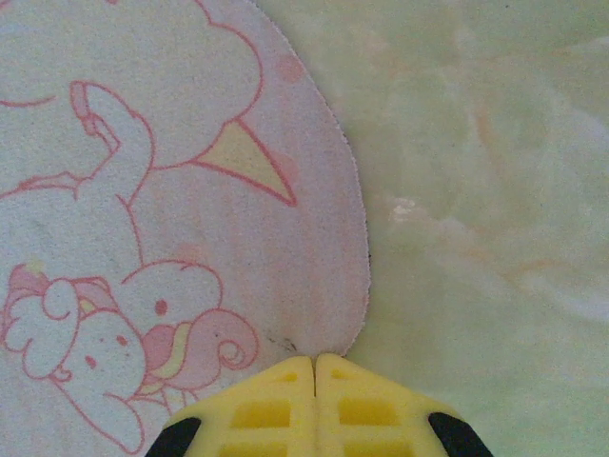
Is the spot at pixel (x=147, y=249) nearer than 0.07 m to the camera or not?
No
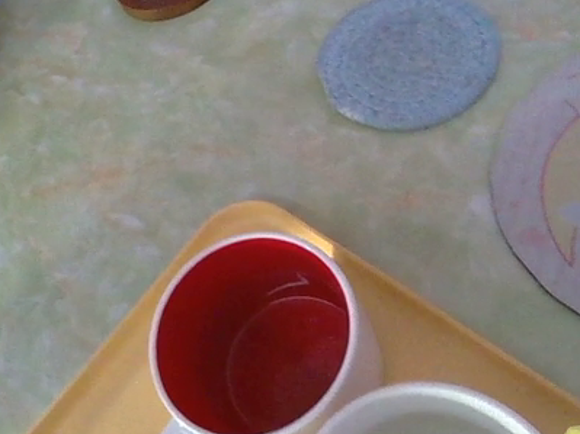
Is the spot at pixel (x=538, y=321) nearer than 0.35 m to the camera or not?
Yes
